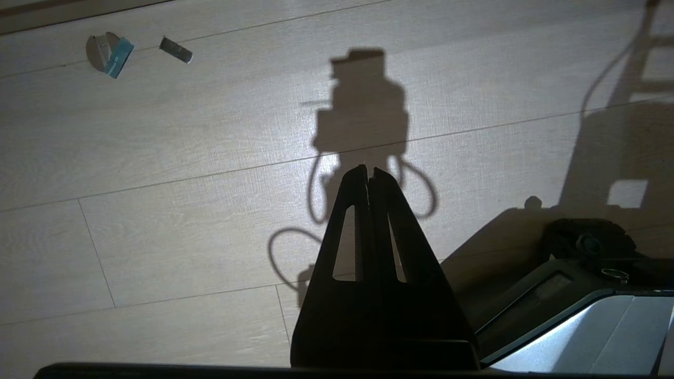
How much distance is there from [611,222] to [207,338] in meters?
0.66

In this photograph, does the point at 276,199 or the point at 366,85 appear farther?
the point at 276,199

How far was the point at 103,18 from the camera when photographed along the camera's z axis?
1.595 ft

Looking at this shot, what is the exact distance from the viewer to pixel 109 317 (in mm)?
592

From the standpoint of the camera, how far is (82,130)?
0.52 m

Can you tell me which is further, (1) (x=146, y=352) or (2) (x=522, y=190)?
(1) (x=146, y=352)

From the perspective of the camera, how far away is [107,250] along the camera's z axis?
565 millimetres

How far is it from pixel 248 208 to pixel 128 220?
0.20 metres

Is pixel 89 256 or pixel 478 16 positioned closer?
pixel 478 16

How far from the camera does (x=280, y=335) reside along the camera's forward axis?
1.934 ft

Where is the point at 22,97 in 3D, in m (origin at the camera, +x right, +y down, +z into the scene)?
(-0.476, -0.146, 0.515)

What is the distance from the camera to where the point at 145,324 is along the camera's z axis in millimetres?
593

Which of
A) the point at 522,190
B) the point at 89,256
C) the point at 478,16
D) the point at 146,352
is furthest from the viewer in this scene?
the point at 146,352

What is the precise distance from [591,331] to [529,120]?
12.21 inches

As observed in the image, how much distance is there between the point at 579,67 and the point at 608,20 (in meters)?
0.07

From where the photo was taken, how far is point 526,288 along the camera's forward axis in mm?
366

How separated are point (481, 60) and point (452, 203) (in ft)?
0.70

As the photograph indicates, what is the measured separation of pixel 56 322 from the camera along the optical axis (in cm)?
59.9

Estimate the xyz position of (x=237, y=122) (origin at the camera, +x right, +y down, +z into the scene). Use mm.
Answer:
(-150, -107, 513)

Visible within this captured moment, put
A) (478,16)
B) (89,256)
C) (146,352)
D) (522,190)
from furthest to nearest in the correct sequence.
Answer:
(146,352)
(89,256)
(522,190)
(478,16)

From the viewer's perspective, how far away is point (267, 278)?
0.57 meters

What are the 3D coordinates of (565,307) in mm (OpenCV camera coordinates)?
(205, 103, 308)

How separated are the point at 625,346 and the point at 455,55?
0.39 meters
